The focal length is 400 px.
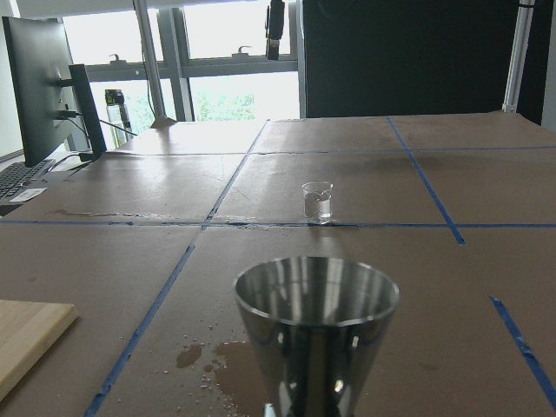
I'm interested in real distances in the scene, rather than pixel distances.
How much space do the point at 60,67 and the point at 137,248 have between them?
78.2 cm

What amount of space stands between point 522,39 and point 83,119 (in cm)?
131.2

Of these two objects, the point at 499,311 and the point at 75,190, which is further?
the point at 75,190

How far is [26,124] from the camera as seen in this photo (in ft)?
2.911

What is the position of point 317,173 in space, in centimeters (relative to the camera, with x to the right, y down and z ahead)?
(8.6, -8.2, 88.5)

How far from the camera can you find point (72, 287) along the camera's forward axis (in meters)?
0.538

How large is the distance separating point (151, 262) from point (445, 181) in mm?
572

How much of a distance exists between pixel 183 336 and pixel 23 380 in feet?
0.513

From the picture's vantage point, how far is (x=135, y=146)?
1.178 m

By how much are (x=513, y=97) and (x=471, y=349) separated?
115.8 cm

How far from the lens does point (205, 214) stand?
2.378 feet

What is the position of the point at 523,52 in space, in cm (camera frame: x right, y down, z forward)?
(74.6, -48.2, 122.4)

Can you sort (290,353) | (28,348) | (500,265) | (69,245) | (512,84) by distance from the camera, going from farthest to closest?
(512,84), (69,245), (500,265), (28,348), (290,353)

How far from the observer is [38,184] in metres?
1.029

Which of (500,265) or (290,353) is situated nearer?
(290,353)

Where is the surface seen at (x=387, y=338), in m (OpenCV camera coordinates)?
(0.113, 0.132, 0.419)

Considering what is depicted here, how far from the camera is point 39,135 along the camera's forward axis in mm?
948

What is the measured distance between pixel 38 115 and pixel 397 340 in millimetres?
938

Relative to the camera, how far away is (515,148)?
96.5 cm

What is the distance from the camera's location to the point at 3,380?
14.67 inches

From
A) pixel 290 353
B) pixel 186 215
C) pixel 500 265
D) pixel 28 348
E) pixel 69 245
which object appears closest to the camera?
pixel 290 353

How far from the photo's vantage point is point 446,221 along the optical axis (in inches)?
25.32

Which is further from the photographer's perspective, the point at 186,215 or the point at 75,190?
the point at 75,190
